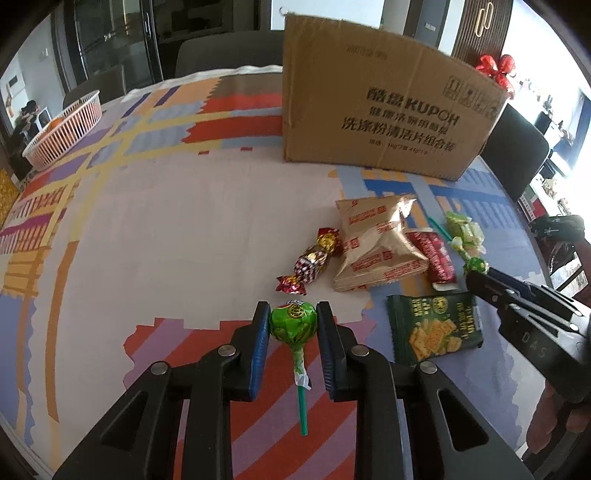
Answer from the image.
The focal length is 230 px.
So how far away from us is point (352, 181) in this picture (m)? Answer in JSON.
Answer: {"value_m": 0.215}
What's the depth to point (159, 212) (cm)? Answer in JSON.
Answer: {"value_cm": 18.5}
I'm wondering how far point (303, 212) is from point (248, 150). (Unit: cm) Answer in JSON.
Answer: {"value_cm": 10.9}
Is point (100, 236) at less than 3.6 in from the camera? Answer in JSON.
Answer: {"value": false}
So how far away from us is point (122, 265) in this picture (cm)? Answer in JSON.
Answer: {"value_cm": 15.6}
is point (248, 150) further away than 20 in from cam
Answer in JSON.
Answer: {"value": false}
